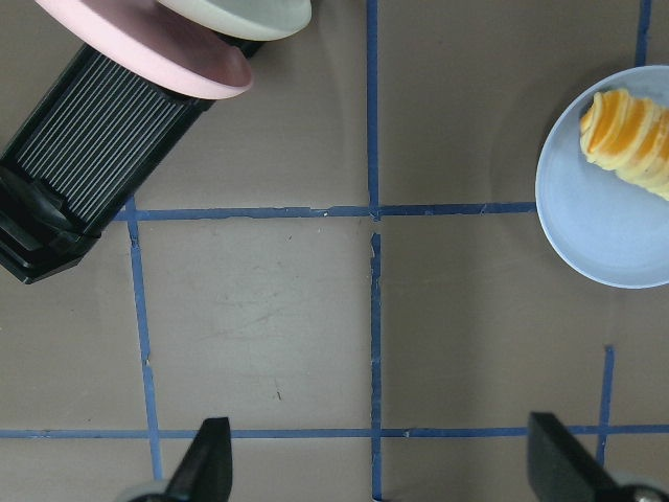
### bread visible? Write 1 for yes and 0 for no.
1

